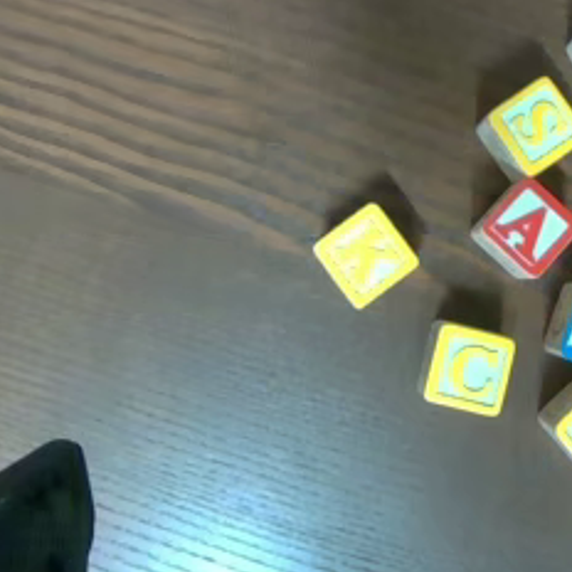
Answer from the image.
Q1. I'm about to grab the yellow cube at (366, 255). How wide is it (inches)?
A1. 1.2 inches

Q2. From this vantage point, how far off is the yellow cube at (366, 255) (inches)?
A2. 12.0 inches

